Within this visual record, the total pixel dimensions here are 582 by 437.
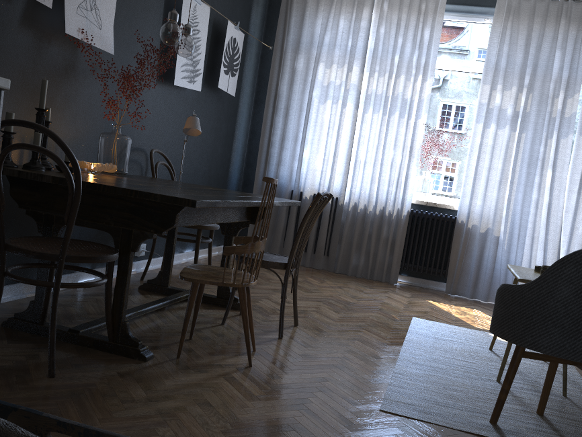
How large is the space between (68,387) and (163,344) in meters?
0.69

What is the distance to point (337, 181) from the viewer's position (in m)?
5.91

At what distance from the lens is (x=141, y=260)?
450 centimetres

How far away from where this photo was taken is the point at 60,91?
3326 millimetres

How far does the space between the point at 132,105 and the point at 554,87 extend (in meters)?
3.66

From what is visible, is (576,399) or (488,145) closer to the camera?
(576,399)

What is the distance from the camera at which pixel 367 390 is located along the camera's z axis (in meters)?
2.57

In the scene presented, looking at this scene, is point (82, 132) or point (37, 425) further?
point (82, 132)

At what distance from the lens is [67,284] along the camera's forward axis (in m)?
2.26

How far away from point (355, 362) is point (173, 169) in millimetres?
2197

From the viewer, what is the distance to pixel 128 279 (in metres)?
2.56

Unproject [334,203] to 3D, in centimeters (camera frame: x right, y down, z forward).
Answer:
(43, -15, 592)

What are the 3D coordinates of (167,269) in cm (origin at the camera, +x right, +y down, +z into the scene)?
(-79, 33, 384)

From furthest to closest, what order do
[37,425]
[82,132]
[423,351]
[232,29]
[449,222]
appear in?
[449,222] → [232,29] → [82,132] → [423,351] → [37,425]

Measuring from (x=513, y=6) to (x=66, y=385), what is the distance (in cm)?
500

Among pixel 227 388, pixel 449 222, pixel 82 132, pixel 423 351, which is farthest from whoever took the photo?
pixel 449 222

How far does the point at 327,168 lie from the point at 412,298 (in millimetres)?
1615

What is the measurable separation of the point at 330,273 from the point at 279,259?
8.26ft

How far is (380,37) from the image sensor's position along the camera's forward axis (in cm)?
573

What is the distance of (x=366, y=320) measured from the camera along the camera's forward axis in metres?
3.97

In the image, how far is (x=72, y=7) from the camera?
317 centimetres

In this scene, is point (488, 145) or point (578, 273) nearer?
point (578, 273)

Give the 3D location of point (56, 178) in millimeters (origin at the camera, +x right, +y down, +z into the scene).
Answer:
(-946, -161, 2422)
